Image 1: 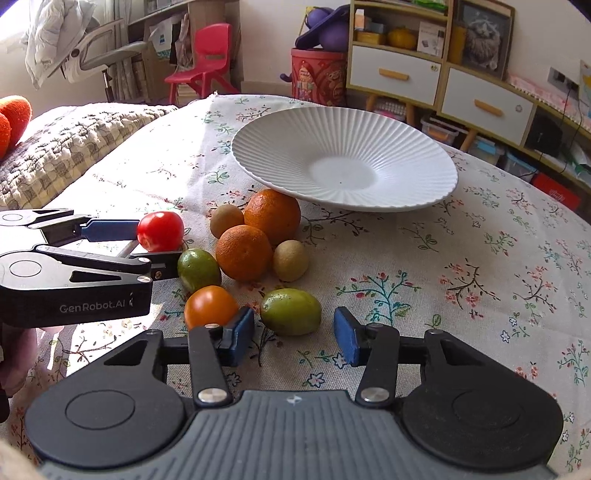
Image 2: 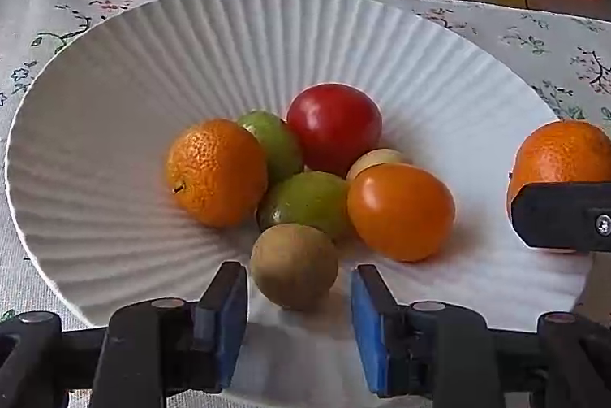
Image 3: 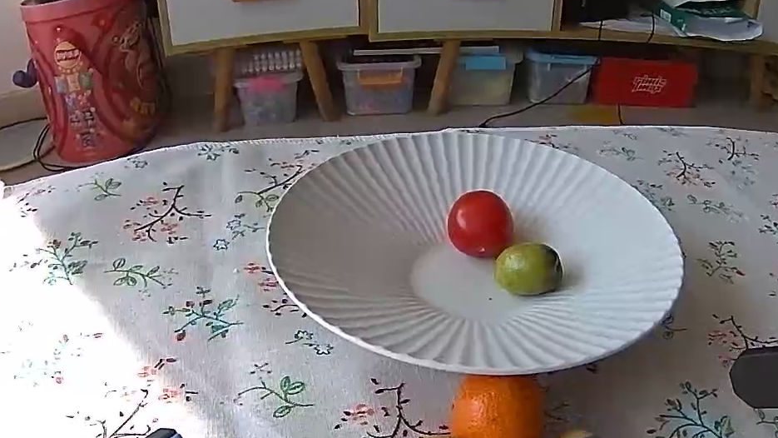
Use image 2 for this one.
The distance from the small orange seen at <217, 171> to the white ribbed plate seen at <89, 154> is 1.9 inches.
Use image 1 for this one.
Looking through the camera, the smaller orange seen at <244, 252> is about 6.6 inches away.
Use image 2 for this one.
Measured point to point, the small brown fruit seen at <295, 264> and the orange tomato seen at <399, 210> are 2.1 inches apart.
